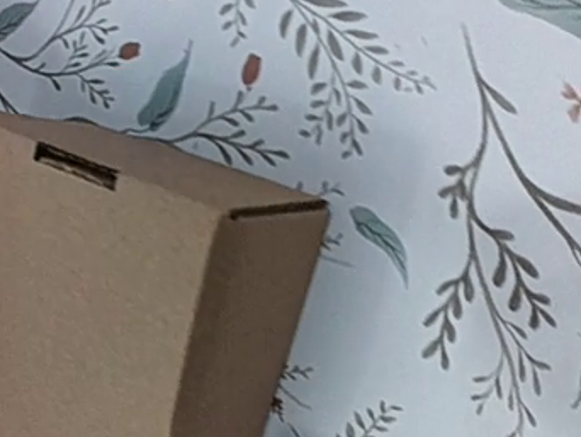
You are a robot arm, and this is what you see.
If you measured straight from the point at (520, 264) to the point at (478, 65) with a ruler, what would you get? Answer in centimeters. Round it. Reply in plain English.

The vector from the point at (520, 264) to the point at (478, 65) has a length of 5cm.

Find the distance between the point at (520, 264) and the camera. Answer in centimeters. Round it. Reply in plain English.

The estimated depth of the point at (520, 264) from the camera is 14cm.

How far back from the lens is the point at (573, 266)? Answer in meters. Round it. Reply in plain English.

The distance between the lens and the point at (573, 266) is 0.13m.

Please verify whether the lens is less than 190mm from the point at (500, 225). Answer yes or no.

Yes.

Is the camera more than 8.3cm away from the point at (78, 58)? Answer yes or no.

Yes.

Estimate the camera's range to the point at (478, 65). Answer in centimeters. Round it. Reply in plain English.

From the viewpoint of this photo, the point at (478, 65) is 14cm away.

